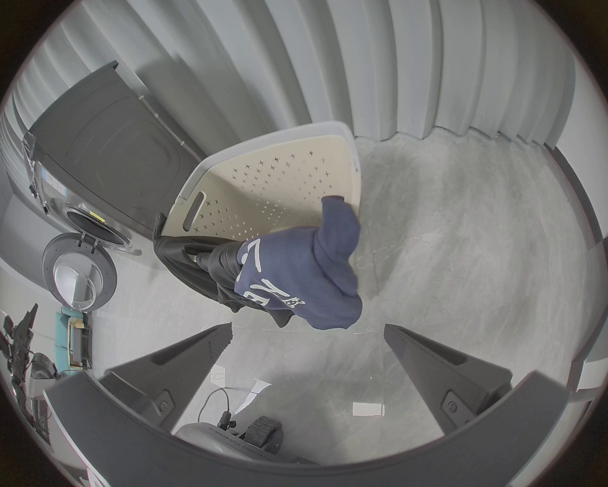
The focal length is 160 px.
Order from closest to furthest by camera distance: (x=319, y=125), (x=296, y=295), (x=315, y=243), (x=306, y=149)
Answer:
(x=315, y=243) → (x=296, y=295) → (x=319, y=125) → (x=306, y=149)

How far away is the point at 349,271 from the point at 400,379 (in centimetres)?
41.0

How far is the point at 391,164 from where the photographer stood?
0.610 meters

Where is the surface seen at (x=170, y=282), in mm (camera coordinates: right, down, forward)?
(-738, 218, 735)

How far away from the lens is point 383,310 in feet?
1.329

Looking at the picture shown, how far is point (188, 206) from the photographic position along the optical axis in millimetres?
340

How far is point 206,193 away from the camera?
38.1 centimetres

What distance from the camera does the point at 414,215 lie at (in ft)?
1.607

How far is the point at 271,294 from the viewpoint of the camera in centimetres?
18.1

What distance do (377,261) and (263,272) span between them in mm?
408

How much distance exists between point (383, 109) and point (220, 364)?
3.849 ft

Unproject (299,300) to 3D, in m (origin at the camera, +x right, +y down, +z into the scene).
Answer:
(-0.006, 0.067, 0.186)

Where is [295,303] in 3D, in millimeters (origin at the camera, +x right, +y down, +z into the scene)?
(-11, 76, 197)

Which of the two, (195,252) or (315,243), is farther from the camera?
(195,252)

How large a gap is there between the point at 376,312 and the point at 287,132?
482 mm

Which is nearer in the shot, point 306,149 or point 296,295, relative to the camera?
point 296,295

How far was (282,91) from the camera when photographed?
1.580ft

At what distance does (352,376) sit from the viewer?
0.355 metres

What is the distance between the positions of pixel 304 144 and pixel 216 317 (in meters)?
0.647

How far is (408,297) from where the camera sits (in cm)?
39.6

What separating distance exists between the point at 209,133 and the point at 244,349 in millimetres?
930

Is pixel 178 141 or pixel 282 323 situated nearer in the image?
pixel 282 323

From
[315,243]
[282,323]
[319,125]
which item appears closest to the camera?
[315,243]
